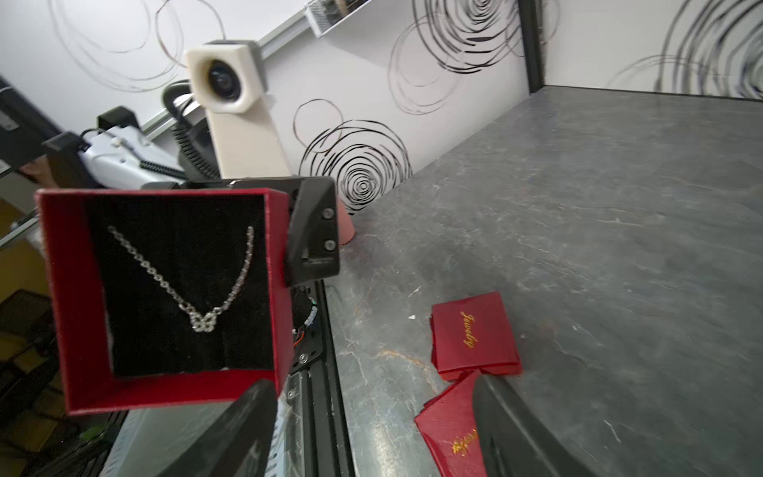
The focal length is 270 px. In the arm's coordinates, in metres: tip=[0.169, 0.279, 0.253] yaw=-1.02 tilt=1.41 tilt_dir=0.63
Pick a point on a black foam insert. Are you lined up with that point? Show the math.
Black foam insert: at (149, 350)
Going straight down, the gripper lands: below the picture
Offset right in the picture ≈ -0.092 m
Offset up in the picture ≈ 0.019 m
Picture right, in the arm's axes = (cos(yaw), sin(yaw)) = (cos(-1.02), sin(-1.02)) = (0.523, -0.852)
Picture up, in the arm's axes = (-sin(yaw), cos(yaw)) = (0.852, 0.523)
Move = offset right × picture right + offset up × picture up = -0.092 × (0.523, -0.852) + 0.019 × (0.852, 0.523) = (-0.032, 0.088) m
Target = tip + move = (0.169, 0.279) + (-0.032, 0.088) = (0.137, 0.367) m
Length of the move = √((-0.032)² + 0.088²) = 0.094 m
Lined up (within 0.02 m)? 0.094 ≥ 0.02, so no
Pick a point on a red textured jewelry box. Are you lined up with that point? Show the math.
Red textured jewelry box: at (446, 424)
Going straight down, the gripper lands: below the picture
Offset right in the picture ≈ -0.023 m
Offset up in the picture ≈ 0.061 m
Picture right, in the arm's axes = (cos(yaw), sin(yaw)) = (cos(-1.02), sin(-1.02)) = (0.523, -0.852)
Picture up, in the arm's axes = (-sin(yaw), cos(yaw)) = (0.852, 0.523)
Move = offset right × picture right + offset up × picture up = -0.023 × (0.523, -0.852) + 0.061 × (0.852, 0.523) = (0.040, 0.051) m
Target = tip + move = (0.169, 0.279) + (0.040, 0.051) = (0.209, 0.330) m
Length of the move = √(0.040² + 0.051²) = 0.065 m
Lined up (within 0.02 m)? 0.065 ≥ 0.02, so no
